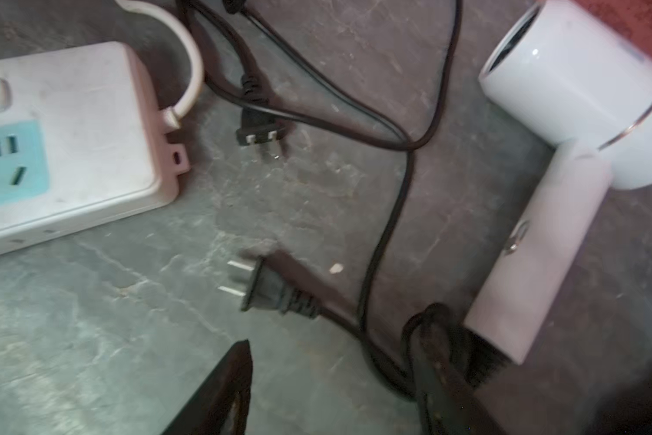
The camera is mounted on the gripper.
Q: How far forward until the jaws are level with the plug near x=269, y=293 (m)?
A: 0.051 m along the approach axis.
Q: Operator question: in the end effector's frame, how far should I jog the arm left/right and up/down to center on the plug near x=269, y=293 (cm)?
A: The gripper should go 3.4 cm to the left and 2.3 cm down.
